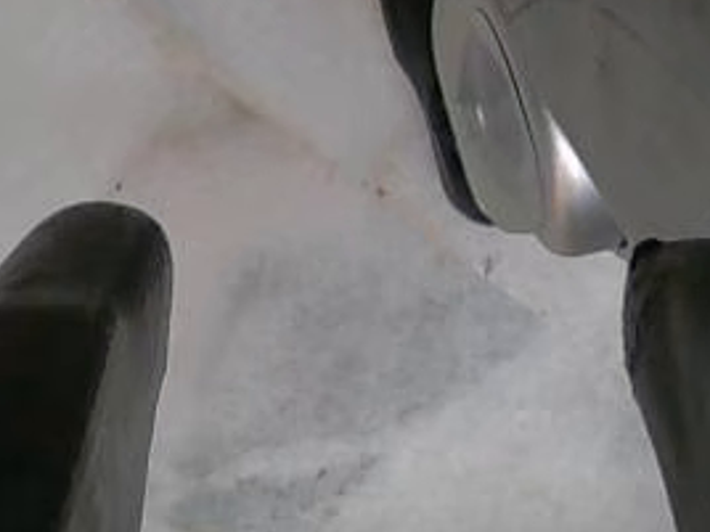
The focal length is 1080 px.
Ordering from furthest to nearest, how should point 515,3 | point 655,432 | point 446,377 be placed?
point 446,377 → point 515,3 → point 655,432

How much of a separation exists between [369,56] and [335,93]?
2.9 cm

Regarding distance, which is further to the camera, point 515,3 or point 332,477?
point 332,477

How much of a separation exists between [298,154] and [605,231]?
0.350 meters

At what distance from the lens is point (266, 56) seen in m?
0.611

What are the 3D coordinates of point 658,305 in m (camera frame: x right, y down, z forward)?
(0.025, 0.003, 0.093)

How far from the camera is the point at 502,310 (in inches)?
25.91

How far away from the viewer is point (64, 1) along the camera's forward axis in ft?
1.971

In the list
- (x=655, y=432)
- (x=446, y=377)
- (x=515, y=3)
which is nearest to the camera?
(x=655, y=432)

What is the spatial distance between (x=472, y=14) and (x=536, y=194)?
0.058 m

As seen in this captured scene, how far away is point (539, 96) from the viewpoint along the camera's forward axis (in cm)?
21.7

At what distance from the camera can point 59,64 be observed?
61.2 centimetres

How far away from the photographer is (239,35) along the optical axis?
23.90 inches

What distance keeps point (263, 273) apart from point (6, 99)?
0.601 ft

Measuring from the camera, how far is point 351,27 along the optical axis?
606mm

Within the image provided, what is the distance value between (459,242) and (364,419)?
0.126 metres

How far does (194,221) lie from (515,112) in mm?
377

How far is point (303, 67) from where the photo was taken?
0.613m

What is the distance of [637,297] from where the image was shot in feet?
0.325

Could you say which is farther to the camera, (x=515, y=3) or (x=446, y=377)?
(x=446, y=377)

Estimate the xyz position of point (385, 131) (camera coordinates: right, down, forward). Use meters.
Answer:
(0.017, -0.078, 0.624)

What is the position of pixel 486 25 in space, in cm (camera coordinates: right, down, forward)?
(3.6, -6.6, 29.1)
